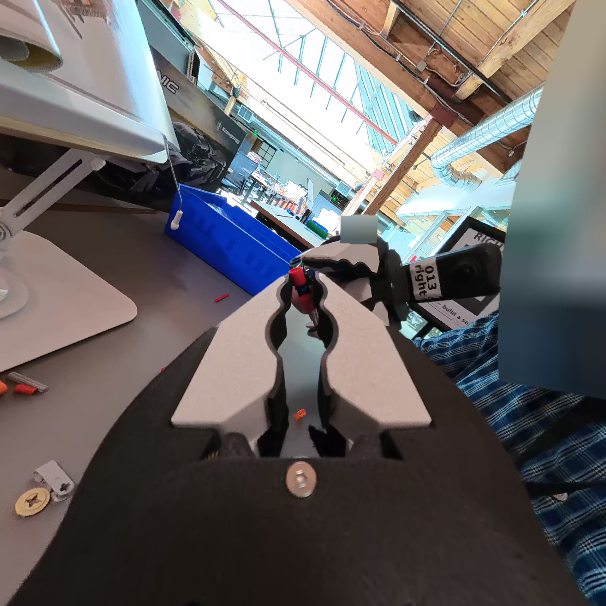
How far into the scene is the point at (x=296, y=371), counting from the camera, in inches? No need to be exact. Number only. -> 16
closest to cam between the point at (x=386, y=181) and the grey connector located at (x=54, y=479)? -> grey connector located at (x=54, y=479)
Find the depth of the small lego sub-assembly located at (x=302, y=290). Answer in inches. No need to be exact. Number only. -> 6
